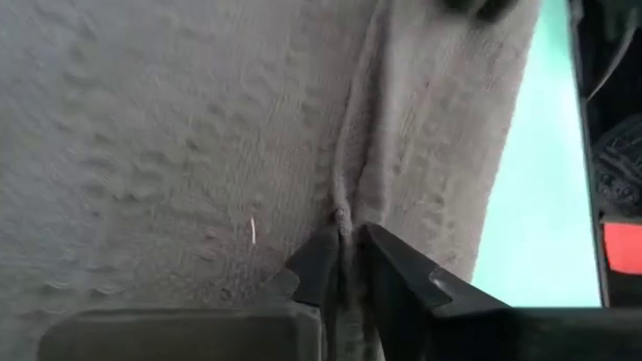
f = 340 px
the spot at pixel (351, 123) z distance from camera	0.12 metres.
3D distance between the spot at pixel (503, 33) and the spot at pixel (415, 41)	0.05 metres.
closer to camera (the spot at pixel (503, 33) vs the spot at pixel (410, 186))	The spot at pixel (410, 186).
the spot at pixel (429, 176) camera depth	0.12 metres.
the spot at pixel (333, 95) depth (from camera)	0.12 metres.
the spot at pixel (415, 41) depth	0.13 metres.
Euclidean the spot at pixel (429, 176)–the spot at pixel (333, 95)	0.05 metres.
